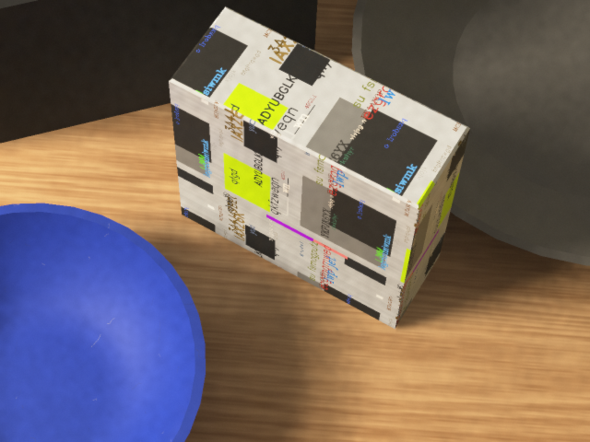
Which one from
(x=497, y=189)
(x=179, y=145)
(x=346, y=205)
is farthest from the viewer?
(x=497, y=189)

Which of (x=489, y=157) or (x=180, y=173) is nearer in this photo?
(x=180, y=173)

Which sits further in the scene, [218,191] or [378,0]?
[378,0]

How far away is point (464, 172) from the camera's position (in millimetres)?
460

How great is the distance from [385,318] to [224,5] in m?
0.109

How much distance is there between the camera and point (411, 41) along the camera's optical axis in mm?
484

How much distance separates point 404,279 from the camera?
416mm

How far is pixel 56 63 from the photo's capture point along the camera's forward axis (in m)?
0.447

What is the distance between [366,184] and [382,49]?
10.3cm

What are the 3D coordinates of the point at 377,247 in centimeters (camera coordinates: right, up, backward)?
(2.3, -0.7, -40.9)

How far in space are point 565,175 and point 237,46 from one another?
129 millimetres

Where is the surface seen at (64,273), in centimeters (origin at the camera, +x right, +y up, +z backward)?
(-7.0, -1.6, -44.1)

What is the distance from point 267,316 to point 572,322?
9.5 cm

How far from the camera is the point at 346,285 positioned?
44.0 centimetres

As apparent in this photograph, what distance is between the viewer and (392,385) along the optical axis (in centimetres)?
43.8

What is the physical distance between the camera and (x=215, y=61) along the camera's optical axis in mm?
399

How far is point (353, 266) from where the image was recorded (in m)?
0.427

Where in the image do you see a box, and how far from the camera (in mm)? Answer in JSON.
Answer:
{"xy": [313, 165], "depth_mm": 390}
